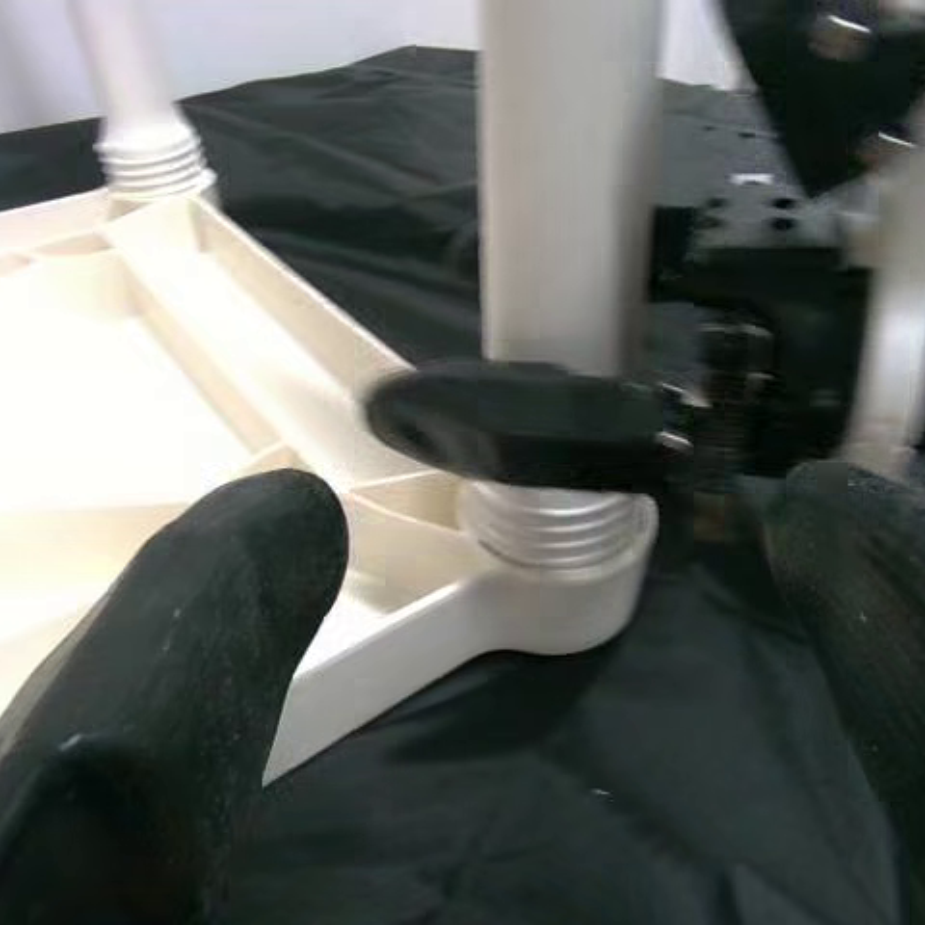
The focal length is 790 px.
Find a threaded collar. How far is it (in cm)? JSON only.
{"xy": [555, 525], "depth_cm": 17.7}
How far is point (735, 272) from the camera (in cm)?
15.1
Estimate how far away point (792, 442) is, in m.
0.156
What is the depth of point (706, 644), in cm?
20.2
